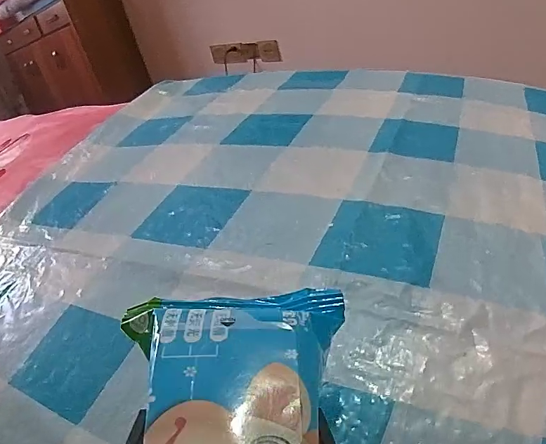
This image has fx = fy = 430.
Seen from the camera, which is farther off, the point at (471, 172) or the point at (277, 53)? The point at (277, 53)
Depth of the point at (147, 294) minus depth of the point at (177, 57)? -171.3 cm
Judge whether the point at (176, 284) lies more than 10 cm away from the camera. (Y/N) Y
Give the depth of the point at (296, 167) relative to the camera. 27.9 cm
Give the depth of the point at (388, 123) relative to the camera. 31.2 cm
